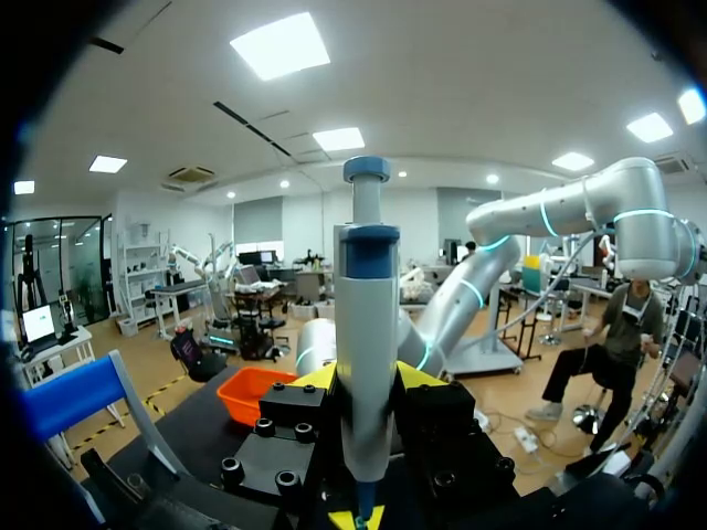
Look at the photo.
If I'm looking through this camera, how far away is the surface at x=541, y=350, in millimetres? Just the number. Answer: 2096
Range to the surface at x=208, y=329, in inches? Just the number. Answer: 94.7
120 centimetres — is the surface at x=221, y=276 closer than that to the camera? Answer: no
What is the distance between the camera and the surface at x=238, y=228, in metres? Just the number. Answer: 5.462
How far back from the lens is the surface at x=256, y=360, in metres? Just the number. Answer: 2.258
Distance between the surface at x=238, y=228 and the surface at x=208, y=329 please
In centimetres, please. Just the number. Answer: 388.0
